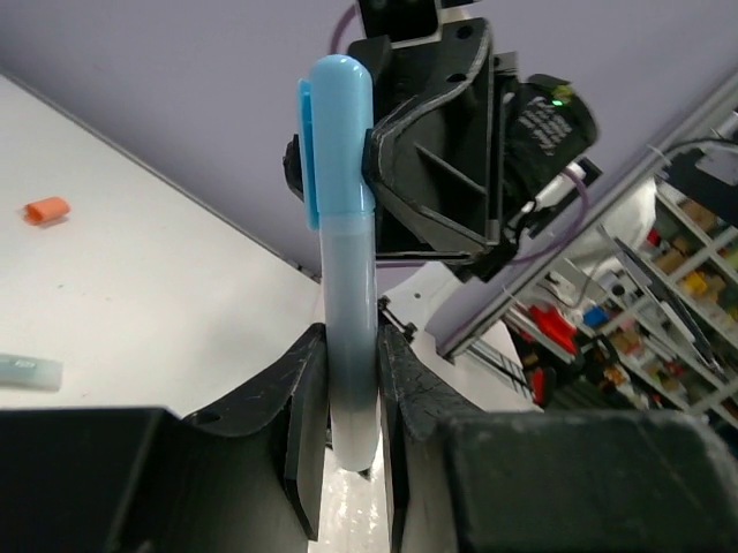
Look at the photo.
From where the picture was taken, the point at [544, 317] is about 149.1 cm away.
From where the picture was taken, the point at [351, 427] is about 13.4 cm away.
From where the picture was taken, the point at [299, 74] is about 68.4 cm away.
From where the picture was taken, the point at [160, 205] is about 65.6 cm away.
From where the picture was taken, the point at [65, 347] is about 40.8 cm away.
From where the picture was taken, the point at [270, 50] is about 66.8 cm away.
